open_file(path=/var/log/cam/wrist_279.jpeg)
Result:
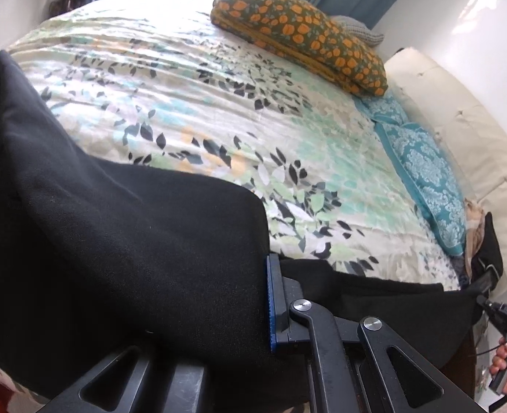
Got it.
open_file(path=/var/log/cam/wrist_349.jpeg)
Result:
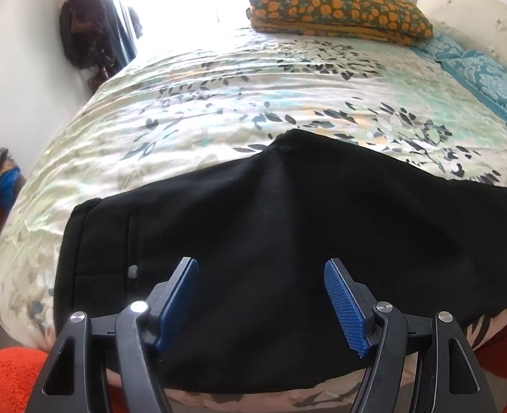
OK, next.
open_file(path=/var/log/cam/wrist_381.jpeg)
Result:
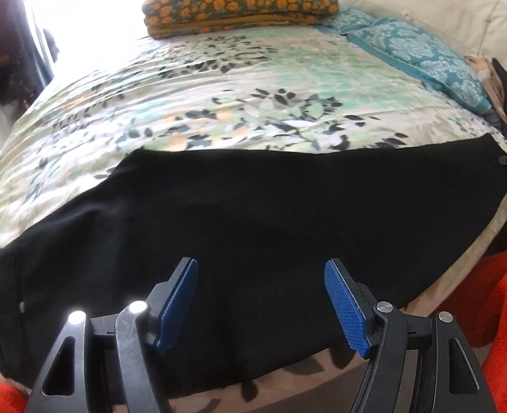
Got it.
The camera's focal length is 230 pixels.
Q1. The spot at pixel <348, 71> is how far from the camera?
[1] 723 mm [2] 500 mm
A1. [2]

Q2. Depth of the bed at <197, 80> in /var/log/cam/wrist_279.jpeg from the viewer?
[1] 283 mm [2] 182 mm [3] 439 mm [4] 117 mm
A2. [3]

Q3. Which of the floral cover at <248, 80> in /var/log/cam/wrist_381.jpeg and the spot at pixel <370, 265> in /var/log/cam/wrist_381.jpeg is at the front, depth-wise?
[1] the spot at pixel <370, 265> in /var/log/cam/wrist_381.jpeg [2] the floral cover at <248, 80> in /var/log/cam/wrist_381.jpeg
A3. [1]

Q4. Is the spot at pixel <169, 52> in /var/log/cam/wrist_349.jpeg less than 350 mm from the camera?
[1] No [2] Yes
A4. [1]

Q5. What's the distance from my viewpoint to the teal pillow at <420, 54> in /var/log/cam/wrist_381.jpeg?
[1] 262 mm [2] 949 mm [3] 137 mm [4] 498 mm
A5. [4]

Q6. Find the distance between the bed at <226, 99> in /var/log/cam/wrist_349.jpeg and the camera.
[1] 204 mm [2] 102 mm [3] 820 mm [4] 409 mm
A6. [4]

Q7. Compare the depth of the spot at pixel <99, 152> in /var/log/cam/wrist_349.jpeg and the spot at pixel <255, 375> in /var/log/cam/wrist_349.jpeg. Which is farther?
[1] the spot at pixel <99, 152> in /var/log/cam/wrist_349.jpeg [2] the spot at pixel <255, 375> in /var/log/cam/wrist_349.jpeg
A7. [1]

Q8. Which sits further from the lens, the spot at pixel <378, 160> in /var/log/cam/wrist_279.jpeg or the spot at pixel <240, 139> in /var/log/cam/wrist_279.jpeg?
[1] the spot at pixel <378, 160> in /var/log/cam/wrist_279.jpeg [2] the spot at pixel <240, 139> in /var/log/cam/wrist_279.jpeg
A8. [1]

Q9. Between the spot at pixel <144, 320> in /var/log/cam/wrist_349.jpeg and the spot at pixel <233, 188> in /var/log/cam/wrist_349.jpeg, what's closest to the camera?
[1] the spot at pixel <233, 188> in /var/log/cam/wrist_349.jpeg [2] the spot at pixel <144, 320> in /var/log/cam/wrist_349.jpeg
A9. [2]

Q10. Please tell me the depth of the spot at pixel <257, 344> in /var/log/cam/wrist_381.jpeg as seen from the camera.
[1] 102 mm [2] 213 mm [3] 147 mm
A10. [3]

